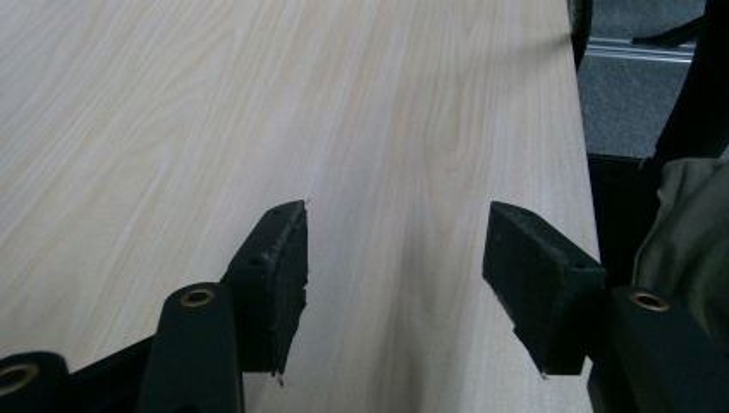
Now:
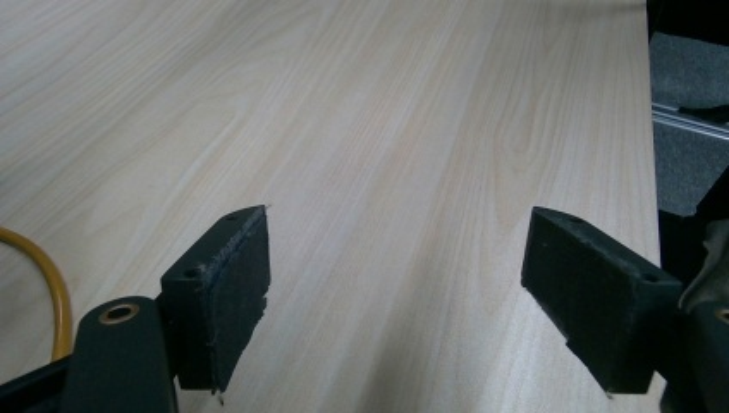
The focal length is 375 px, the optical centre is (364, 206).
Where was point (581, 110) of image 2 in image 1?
[507, 92]
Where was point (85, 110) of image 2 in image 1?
[2, 192]
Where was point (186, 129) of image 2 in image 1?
[112, 192]
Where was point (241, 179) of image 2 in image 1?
[175, 236]
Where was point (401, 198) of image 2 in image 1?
[337, 224]
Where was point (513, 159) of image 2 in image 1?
[444, 158]
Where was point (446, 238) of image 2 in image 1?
[386, 257]
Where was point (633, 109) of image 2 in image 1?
[558, 80]
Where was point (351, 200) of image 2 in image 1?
hidden
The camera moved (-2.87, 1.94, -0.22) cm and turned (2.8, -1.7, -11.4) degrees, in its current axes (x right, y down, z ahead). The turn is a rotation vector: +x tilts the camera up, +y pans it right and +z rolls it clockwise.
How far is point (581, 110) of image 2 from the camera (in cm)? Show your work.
Same point in image 1: (507, 92)
Lens distortion: small
Without the rotation = (507, 92) rotated by (-2.8, 1.7, 11.4) degrees = (536, 142)
Shift in x = 536 - 581 = -45 px
Pixels from centre = 536 - 364 = 172 px
Depth = (focal length * move right - pixels from centre * move ahead) / shift = (375 * (-2.87) - 172 * (-0.22)) / (-45) = (-1076.25 - (-37.84)) / (-45) = -1038.41 / (-45) = 23.1 cm
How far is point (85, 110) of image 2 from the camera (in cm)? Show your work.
Same point in image 1: (2, 192)
Lens distortion: small
Without the rotation = (2, 192) rotated by (-2.8, 1.7, 11.4) degrees = (32, 142)
Shift in x = 32 - 85 = -53 px
Pixels from centre = 32 - 364 = -332 px
Depth = (focal length * move right - pixels from centre * move ahead) / shift = (375 * (-2.87) - (-332) * (-0.22)) / (-53) = (-1076.25 - 73.04) / (-53) = -1149.29 / (-53) = 21.7 cm
